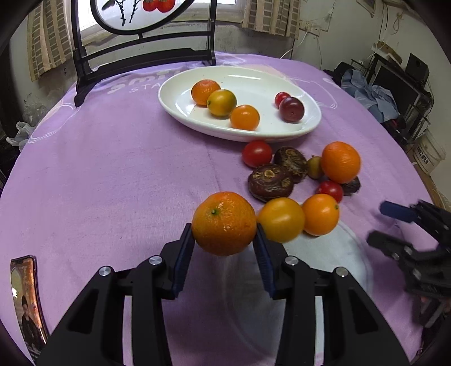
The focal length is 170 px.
What's the depth of the white plate at pixel (254, 88) in this frame?
A. 53.7 centimeters B. 96.0 centimeters C. 30.0 centimeters D. 171.6 centimeters
=> C.
width of the orange fruit at pixel (224, 221)?
A. 2.3 centimeters B. 7.6 centimeters C. 4.2 centimeters
=> C.
What's the depth to the orange fruit at pixel (224, 221)?
A. 21.6 centimeters B. 10.1 centimeters
=> B.
Between the white plate at pixel (254, 88) and the orange fruit at pixel (224, 221), what's the distance?
A. 29.8 centimeters B. 50.3 centimeters
=> A.
